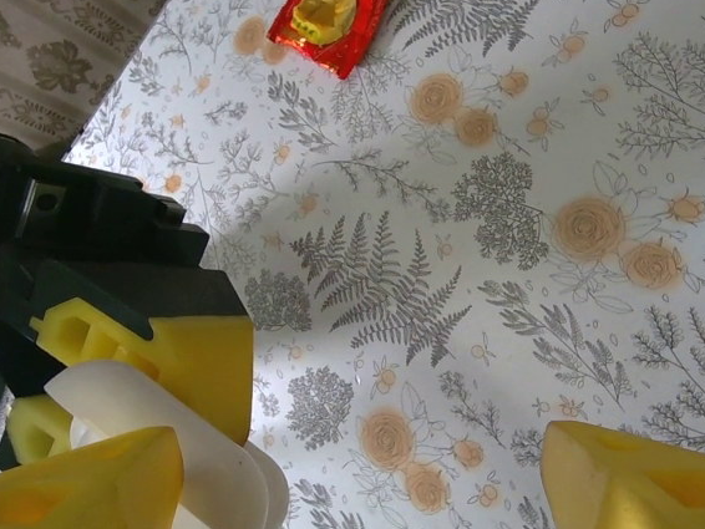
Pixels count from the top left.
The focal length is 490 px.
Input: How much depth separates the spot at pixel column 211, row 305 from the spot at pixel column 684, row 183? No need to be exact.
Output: About 136 mm
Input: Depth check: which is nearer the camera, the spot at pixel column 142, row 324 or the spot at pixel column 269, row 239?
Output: The spot at pixel column 142, row 324
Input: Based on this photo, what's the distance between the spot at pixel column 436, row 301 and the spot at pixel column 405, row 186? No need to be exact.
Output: About 91 mm
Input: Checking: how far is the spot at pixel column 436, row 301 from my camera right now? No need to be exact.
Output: About 341 mm
